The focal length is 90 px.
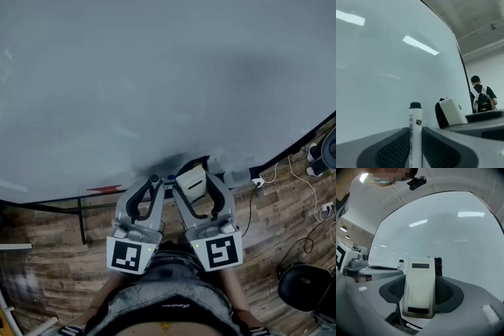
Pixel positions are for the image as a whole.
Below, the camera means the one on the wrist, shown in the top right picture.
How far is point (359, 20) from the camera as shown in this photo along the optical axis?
0.423 ft

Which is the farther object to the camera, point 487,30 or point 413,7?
point 487,30

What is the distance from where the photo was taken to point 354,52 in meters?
0.12

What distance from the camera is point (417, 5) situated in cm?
32.0

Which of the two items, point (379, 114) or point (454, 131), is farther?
point (379, 114)

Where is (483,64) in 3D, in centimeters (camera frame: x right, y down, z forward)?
(214.6, -62.1, 268.0)

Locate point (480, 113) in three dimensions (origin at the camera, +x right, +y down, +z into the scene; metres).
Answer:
(0.106, 0.053, 0.141)

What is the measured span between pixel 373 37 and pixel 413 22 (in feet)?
0.57

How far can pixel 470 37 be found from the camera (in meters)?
2.85

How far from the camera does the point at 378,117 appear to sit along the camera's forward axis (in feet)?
0.41

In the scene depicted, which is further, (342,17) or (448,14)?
(448,14)

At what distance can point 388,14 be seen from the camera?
187 mm

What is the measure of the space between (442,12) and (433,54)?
2909mm

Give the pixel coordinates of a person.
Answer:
(480,96)

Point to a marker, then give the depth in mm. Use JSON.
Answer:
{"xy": [414, 154], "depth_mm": 102}

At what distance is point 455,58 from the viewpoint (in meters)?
0.44

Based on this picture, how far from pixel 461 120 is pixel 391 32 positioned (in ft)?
0.71

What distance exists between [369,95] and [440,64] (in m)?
0.25

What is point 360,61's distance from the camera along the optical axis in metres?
0.12
